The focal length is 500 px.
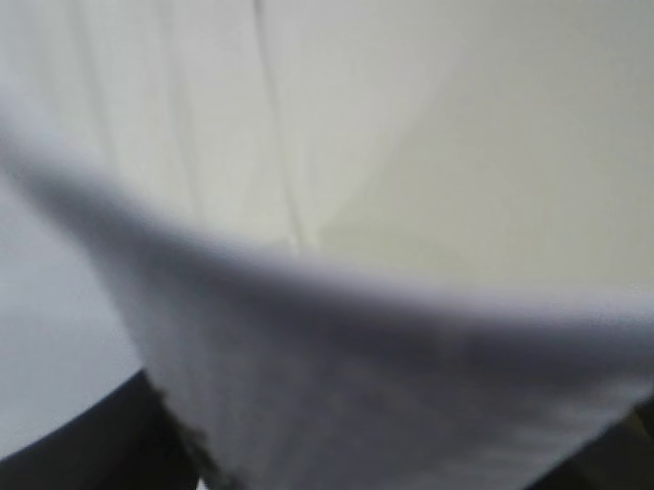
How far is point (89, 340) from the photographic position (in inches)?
13.44

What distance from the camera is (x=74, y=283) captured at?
0.373m

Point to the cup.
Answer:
[408,153]

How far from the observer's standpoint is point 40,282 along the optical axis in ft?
1.211

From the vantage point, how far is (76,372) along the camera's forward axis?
0.322 m

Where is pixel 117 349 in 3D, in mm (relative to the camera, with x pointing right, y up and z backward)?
(-144, -80, -341)

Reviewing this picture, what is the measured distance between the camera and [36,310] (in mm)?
351

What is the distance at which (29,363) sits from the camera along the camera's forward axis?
1.050 feet

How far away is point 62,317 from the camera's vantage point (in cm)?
35.0

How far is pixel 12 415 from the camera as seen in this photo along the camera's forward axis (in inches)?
11.58

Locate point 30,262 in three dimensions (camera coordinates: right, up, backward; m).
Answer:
(-0.225, -0.024, -0.379)
